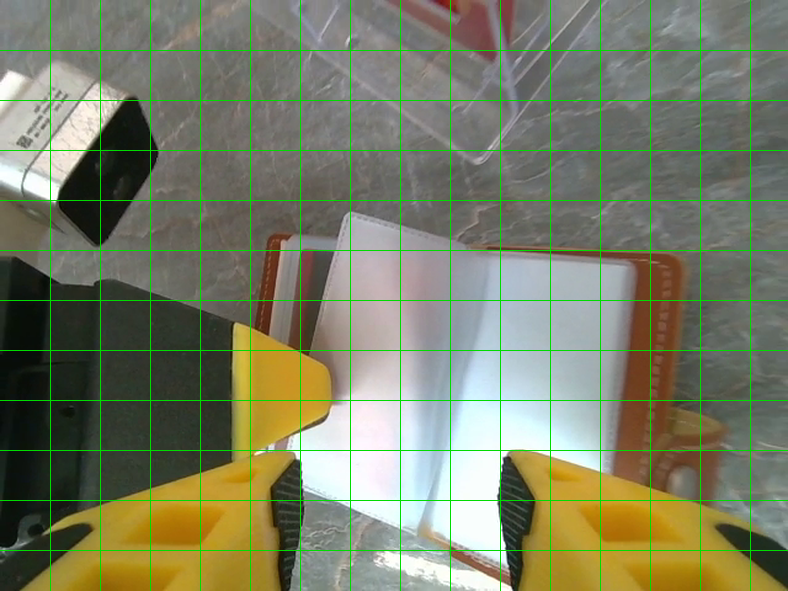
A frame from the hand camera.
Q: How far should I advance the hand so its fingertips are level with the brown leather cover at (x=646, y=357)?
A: The brown leather cover at (x=646, y=357) is 4.8 centimeters ahead.
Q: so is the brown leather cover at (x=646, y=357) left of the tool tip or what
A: No.
